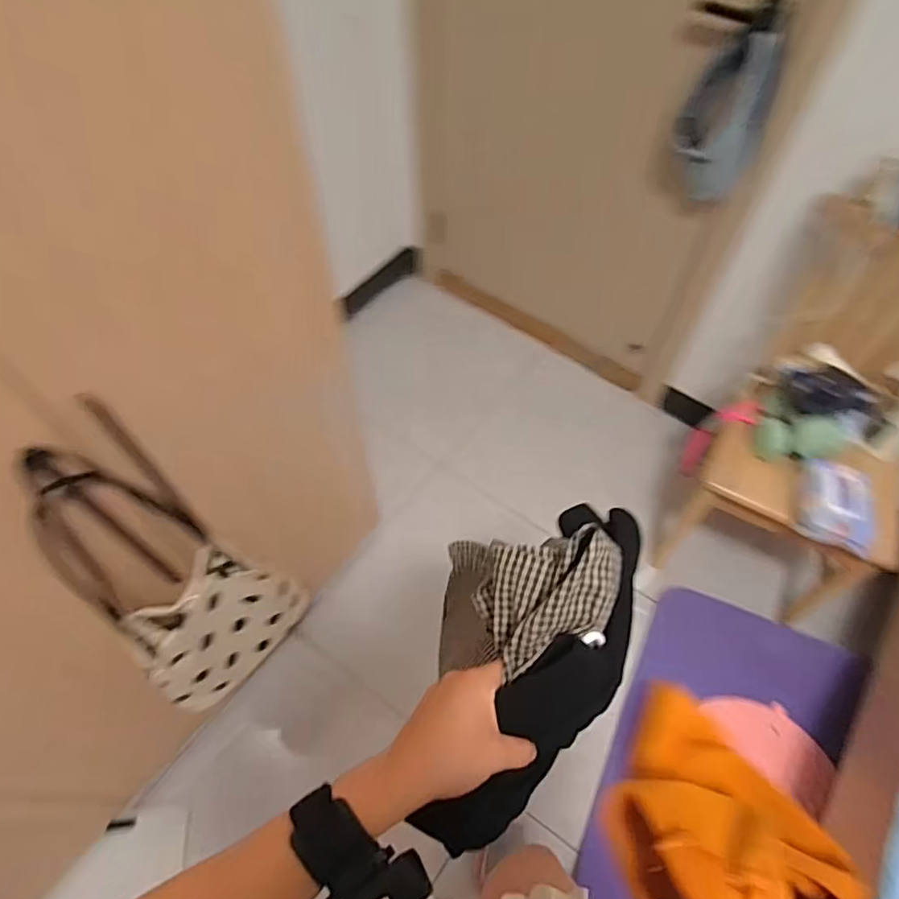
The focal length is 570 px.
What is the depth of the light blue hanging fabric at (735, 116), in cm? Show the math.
Endpoints: (759, 31), (691, 201)
True size: about 36.4 cm
Size in the image = sqrt((759 - 691)^2 + (201 - 31)^2) = 183 px
Depth = focal length * true size / size in the image = 570 * 36.4 / 183 = 113.4 cm
